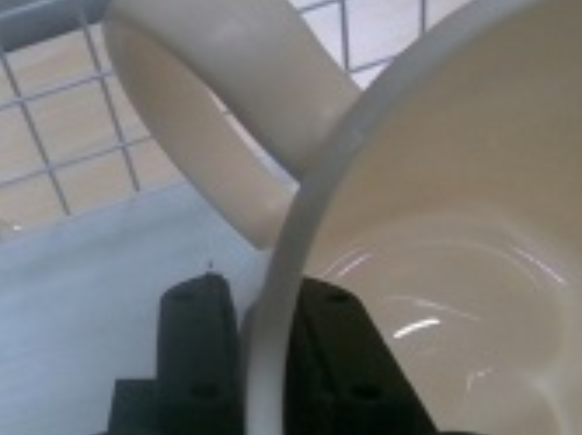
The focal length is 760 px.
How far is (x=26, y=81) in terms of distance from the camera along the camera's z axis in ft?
1.162

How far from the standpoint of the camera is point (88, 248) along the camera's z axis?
0.807ft

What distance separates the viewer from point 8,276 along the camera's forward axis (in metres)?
0.241

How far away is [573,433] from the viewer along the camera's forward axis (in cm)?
16.9

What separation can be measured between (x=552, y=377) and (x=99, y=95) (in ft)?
0.773

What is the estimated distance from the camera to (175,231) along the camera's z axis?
0.249m

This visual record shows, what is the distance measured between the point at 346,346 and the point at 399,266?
0.080 meters

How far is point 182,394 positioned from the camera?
77mm

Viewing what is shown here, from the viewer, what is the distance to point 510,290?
0.168 m

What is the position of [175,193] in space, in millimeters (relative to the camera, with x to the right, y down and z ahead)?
(-40, -8, 263)

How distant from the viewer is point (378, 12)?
0.356 metres

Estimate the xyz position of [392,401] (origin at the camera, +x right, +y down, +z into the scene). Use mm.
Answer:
(10, 19, 77)

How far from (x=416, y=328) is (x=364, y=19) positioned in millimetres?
216

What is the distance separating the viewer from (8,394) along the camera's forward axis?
0.205 metres

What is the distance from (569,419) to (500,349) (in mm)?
21

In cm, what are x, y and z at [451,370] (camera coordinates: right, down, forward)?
(3.4, 3.4, 16.9)
